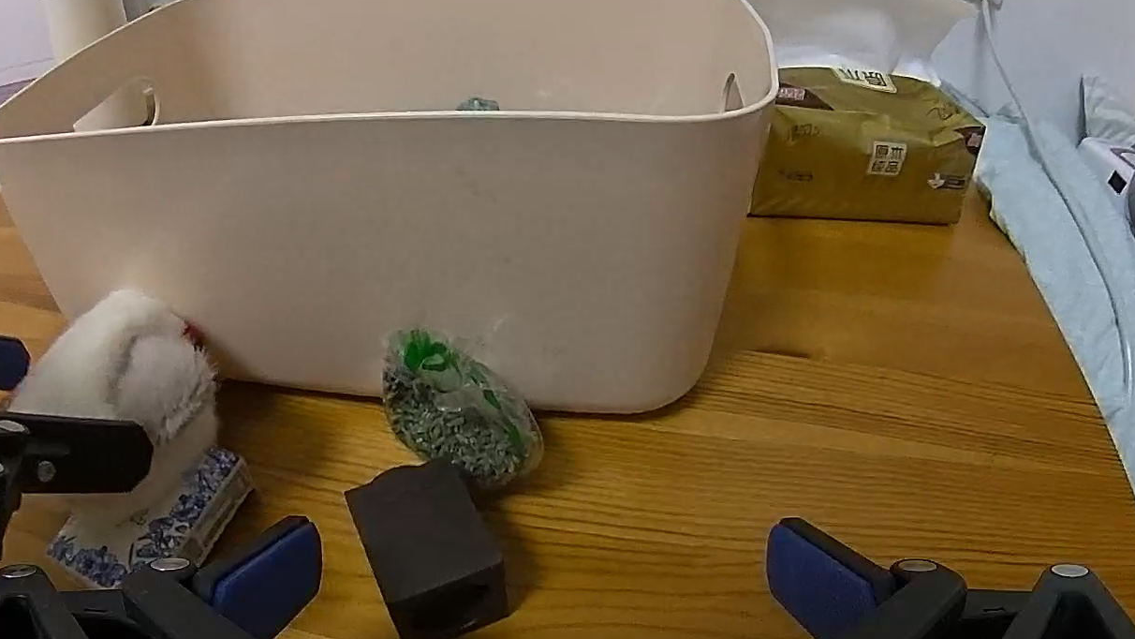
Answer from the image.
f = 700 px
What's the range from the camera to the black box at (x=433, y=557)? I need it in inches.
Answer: Approximately 6.8 in.
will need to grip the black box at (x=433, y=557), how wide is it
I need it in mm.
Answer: 32 mm or so.
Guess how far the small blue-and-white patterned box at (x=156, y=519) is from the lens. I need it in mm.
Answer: Estimated at 186 mm.
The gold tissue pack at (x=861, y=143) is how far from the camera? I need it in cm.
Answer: Around 31.7 cm.
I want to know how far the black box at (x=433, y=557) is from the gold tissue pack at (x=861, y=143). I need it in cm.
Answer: That's roughly 28.4 cm.
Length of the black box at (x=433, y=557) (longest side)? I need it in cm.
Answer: Around 5.1 cm, longest side.
